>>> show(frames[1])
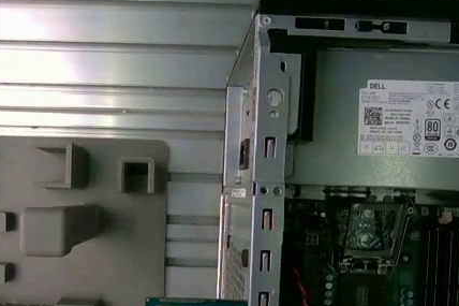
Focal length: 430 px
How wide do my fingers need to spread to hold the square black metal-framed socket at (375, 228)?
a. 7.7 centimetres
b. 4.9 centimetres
b
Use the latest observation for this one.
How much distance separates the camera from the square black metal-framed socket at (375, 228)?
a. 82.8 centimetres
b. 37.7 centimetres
b
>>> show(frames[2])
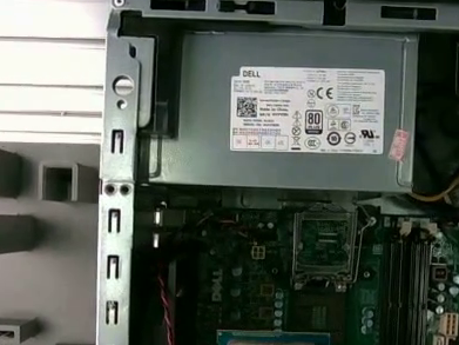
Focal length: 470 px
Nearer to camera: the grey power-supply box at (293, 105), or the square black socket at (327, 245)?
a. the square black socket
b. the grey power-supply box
b
